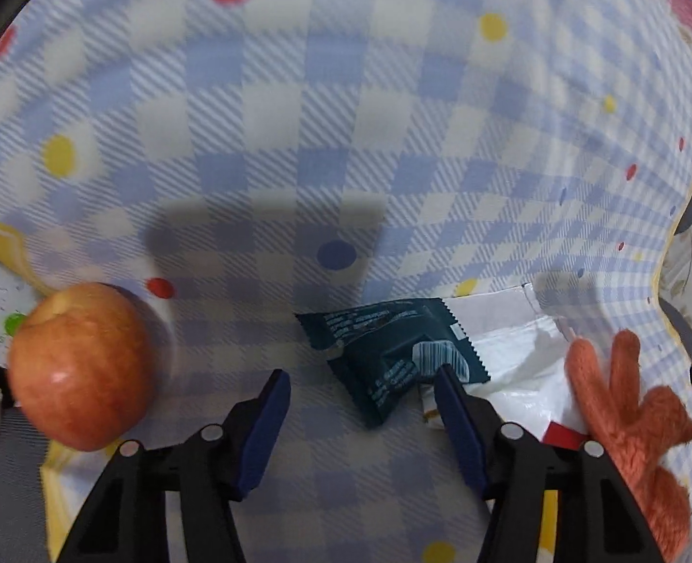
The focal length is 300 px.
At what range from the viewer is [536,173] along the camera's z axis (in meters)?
0.11

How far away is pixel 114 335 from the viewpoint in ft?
0.29

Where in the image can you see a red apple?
(79,364)

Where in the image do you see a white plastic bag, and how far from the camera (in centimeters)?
(516, 362), 13.8 centimeters

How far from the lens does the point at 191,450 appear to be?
6.3 centimetres

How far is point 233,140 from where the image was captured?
0.243ft

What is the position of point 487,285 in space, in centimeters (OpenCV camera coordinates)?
(8.8, 0.2, 17.2)

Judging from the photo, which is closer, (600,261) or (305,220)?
(305,220)

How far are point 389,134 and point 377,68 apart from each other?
0.072 feet

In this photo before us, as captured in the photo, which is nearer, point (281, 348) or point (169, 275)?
point (169, 275)

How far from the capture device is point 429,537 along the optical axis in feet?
0.26

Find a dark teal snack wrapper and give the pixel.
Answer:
(387,353)

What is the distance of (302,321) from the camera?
13.5 cm

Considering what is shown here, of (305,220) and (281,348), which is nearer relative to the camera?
(305,220)

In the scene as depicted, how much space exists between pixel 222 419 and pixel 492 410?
11.3cm

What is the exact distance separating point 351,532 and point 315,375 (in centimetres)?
7.7

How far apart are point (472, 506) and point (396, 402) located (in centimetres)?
5.8

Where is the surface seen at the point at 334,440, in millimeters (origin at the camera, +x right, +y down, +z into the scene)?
(-6, 66, 113)

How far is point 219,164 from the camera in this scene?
0.259ft

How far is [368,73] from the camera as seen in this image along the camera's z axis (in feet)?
0.22
